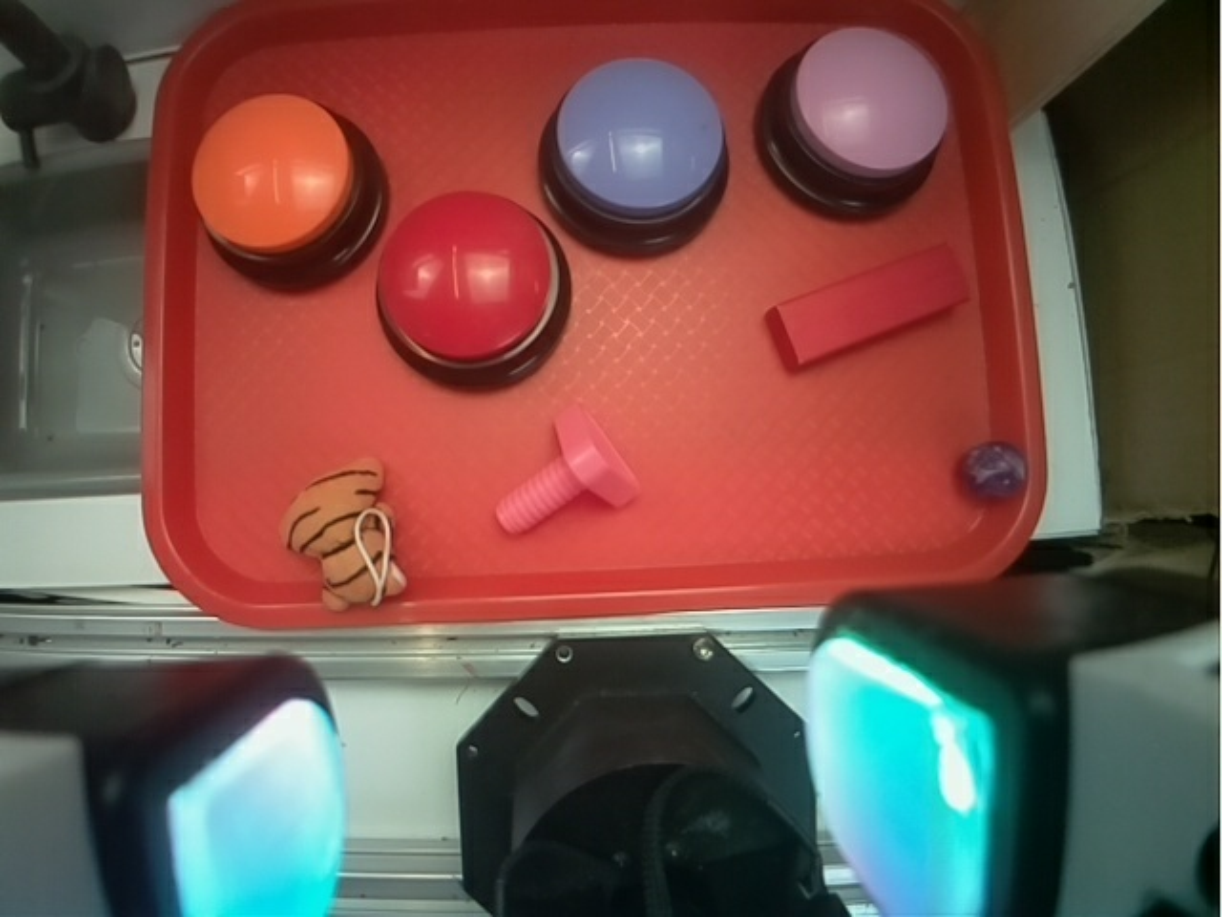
For a two-finger grasp, how wide is the red button at (x=470, y=279)? (Unit: millimeters) Roughly is fine. Number only.
79
From where this photo was taken, how far away is the red tray at (x=573, y=593)? (Unit: millimeters) Roughly is fine. Number only.
280
I'd like the distance from the camera to the small red block at (x=867, y=308). (Unit: millimeters) Roughly is fine. Number only.
280
